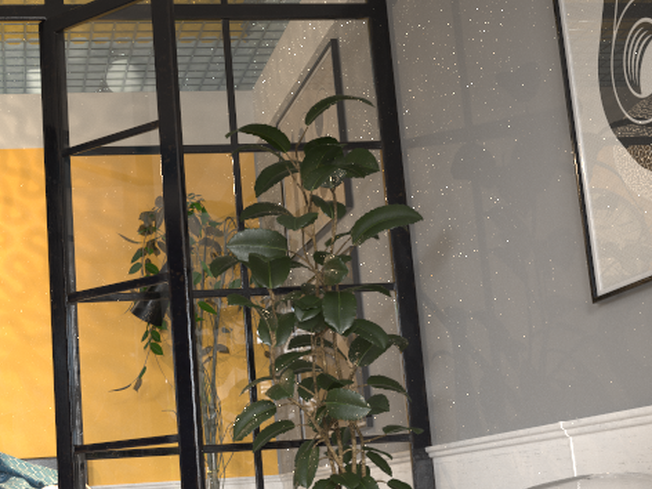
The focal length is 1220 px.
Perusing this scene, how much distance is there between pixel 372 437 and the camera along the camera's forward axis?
4625mm

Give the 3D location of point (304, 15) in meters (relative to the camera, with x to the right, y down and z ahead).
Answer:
(-0.09, -0.92, 4.94)

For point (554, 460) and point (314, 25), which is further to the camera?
point (314, 25)

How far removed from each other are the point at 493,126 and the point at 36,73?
148 inches

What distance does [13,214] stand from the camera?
281 inches

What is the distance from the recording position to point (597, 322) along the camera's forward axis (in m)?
3.38

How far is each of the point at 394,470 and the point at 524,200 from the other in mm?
1317

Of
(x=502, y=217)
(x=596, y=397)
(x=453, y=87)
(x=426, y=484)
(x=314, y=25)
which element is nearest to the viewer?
(x=596, y=397)

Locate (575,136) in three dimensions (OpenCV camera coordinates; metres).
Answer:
(0.67, -0.29, 3.42)

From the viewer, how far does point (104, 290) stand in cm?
432

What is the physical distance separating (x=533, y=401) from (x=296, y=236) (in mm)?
1304

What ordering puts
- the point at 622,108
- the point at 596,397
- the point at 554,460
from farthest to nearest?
the point at 554,460 → the point at 596,397 → the point at 622,108

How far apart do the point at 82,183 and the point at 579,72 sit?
1915mm

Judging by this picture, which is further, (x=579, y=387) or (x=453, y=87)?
(x=453, y=87)

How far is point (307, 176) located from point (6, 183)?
3576 millimetres

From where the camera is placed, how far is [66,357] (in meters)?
4.37

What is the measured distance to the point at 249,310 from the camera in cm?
461

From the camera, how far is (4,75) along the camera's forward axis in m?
6.98

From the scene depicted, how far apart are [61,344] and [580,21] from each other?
7.07 ft

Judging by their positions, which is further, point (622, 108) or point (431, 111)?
point (431, 111)

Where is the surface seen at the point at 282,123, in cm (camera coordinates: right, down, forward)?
(-17, -47, 482)

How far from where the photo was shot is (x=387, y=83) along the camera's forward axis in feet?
16.3

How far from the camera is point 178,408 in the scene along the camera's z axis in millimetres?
4074
